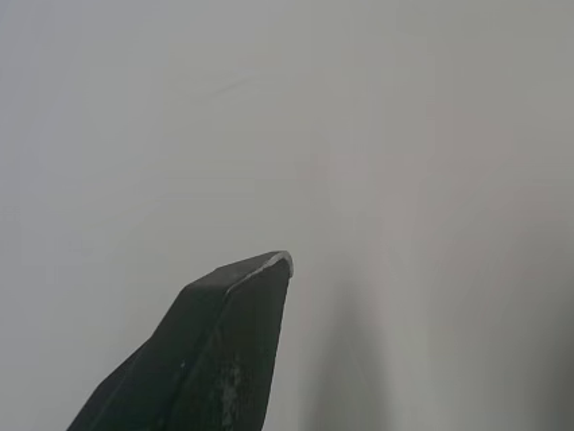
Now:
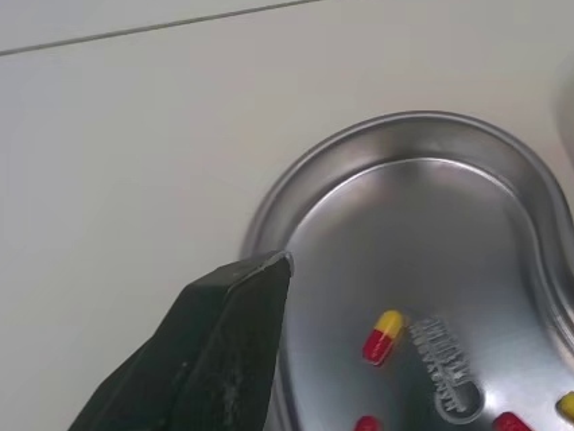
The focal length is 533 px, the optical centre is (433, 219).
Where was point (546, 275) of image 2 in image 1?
out of view
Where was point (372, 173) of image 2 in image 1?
out of view
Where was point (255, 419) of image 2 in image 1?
on the gripper
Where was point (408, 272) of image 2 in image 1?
out of view
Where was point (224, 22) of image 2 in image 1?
out of view
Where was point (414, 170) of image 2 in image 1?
out of view
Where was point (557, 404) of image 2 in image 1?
out of view
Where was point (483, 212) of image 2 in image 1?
out of view
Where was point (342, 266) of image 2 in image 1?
out of view
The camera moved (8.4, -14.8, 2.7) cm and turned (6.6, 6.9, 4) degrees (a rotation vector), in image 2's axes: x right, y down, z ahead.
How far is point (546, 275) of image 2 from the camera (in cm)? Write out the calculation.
In image 1: out of view, so can't triangulate
Depth by eye ≈ 17.4 cm
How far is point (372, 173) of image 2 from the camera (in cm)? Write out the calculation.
In image 1: out of view, so can't triangulate
Depth by eye ≈ 20.1 cm
